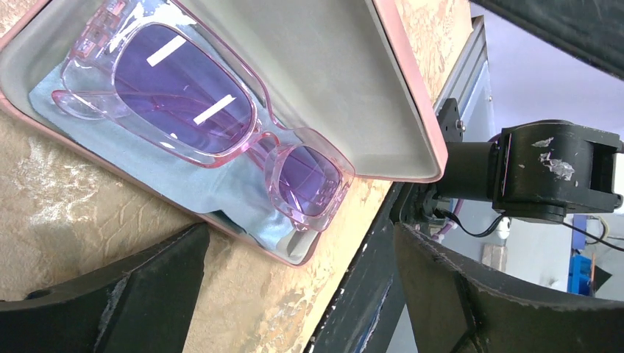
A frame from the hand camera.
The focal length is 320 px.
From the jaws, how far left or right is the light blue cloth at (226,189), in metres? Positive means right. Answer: -0.030
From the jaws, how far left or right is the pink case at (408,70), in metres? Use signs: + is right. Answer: +0.043
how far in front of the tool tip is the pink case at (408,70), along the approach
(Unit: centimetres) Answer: 3.2
